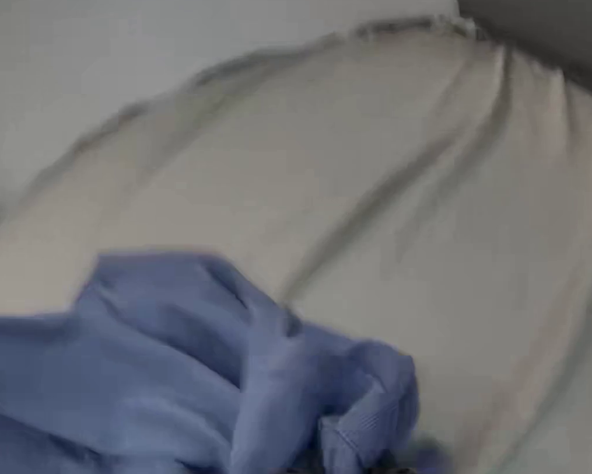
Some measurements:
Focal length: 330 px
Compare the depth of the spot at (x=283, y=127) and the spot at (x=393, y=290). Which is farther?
The spot at (x=283, y=127)
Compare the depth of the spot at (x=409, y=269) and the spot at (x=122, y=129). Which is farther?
The spot at (x=122, y=129)
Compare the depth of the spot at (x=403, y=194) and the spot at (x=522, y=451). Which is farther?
The spot at (x=403, y=194)
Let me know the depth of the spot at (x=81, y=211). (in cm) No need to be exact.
60 cm
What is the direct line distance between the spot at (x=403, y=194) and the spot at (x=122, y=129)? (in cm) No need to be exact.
103 cm
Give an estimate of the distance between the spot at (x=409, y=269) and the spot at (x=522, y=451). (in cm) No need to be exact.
15 cm
